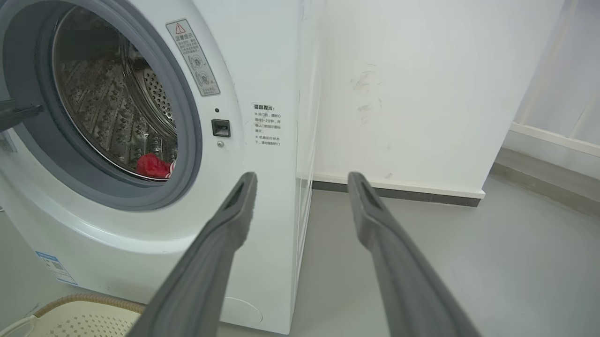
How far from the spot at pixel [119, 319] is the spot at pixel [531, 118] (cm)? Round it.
182 cm
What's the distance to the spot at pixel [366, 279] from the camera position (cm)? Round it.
64 cm
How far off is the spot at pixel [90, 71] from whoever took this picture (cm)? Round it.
55 cm
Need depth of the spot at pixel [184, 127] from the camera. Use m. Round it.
0.30 m
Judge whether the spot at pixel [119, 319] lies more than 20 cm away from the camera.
yep
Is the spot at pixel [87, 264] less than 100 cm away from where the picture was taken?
yep
